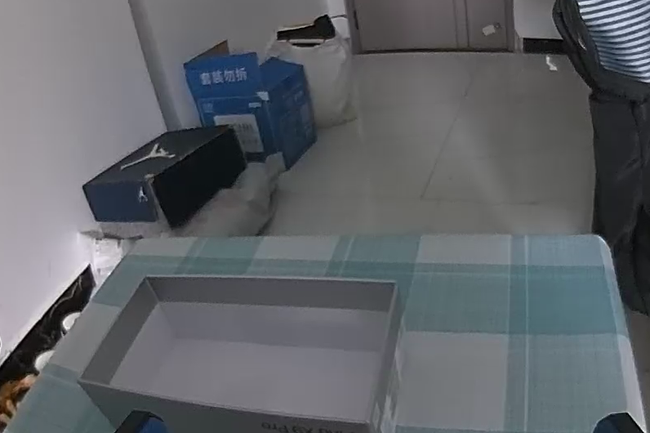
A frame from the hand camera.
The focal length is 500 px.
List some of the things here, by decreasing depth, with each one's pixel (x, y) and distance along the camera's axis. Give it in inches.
white plastic bag: [327, 66]; 60.9 in
blue cardboard box: [267, 104]; 53.1 in
white plastic bag: [244, 208]; 45.5 in
white plastic bag: [106, 251]; 41.5 in
black shoe box: [172, 176]; 40.4 in

